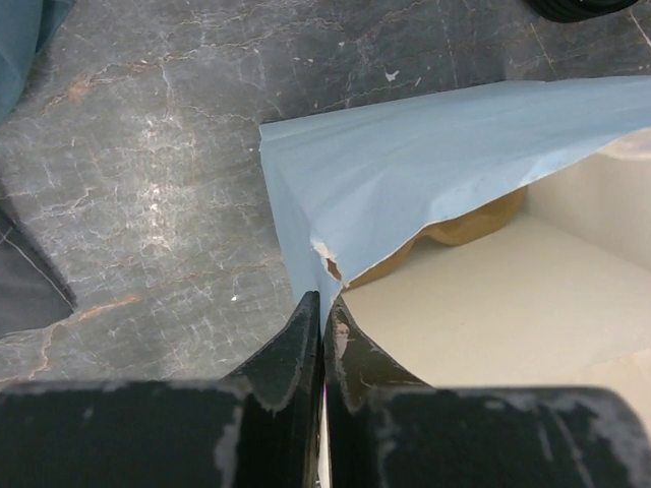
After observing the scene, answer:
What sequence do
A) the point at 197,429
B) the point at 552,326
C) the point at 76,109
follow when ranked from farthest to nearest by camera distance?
the point at 76,109 > the point at 552,326 > the point at 197,429

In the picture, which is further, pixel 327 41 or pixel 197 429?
pixel 327 41

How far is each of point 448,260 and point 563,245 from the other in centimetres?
9.0

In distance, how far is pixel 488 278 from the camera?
0.34 m

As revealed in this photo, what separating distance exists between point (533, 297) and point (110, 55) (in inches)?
13.61

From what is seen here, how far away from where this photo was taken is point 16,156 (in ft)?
1.04

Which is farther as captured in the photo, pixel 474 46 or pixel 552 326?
pixel 474 46

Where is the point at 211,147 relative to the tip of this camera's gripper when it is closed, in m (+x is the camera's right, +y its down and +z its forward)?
(-0.087, -0.093, 0.192)

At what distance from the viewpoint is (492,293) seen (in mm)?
329

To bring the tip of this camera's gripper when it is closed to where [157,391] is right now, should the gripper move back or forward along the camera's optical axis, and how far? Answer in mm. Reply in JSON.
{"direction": "back", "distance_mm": 116}

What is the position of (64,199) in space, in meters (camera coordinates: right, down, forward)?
(-0.199, -0.034, 0.334)

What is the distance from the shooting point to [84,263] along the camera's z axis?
355 mm

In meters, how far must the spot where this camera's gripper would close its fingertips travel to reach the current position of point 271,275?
0.24

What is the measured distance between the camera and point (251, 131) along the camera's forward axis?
341 millimetres

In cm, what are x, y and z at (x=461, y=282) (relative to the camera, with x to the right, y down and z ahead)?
(10.8, 3.0, 34.8)

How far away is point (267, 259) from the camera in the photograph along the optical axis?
38.2cm

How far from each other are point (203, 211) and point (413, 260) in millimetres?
185

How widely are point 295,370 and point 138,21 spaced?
307mm

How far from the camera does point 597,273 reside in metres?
0.31

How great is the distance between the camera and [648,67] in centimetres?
38.2

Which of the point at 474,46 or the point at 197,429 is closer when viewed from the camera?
the point at 197,429

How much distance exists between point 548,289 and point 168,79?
315 mm

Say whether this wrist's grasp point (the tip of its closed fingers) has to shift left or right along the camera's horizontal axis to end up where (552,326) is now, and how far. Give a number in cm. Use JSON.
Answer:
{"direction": "right", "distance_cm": 15.2}

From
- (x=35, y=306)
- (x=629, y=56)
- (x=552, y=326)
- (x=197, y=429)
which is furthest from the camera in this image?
(x=629, y=56)

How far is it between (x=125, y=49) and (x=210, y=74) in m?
0.06

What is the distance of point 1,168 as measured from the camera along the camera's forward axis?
0.32 m

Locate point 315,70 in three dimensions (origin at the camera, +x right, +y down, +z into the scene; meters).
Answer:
(-0.007, -0.132, 0.334)
